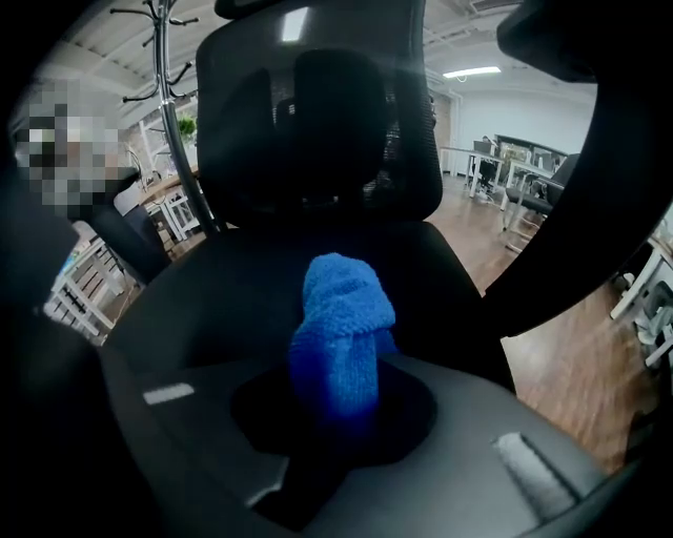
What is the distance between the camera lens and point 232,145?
0.680 ft

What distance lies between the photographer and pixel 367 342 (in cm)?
6.8

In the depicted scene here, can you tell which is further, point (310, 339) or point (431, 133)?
point (431, 133)

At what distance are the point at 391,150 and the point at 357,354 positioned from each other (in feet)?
0.872

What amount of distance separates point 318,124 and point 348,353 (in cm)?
27.7

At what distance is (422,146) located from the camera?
0.184 m

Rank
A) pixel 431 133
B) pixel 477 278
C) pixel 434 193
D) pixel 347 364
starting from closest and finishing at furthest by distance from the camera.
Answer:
pixel 347 364 → pixel 431 133 → pixel 434 193 → pixel 477 278

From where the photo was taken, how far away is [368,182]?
9.71 inches

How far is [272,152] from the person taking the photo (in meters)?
0.217

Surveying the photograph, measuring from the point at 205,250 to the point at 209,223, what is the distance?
0.353 meters

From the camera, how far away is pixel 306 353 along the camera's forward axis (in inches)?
2.59

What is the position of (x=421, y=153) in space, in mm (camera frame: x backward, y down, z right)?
(-193, -170, 124)

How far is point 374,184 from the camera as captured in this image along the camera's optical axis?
9.73 inches

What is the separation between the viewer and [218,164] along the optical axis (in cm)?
22.9

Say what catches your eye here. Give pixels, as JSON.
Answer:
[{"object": "backrest", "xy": [317, 117]}]

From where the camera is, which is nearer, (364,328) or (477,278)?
(364,328)

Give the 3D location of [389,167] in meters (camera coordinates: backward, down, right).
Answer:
(-0.223, -0.159, 0.081)

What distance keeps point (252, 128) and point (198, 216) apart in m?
0.447
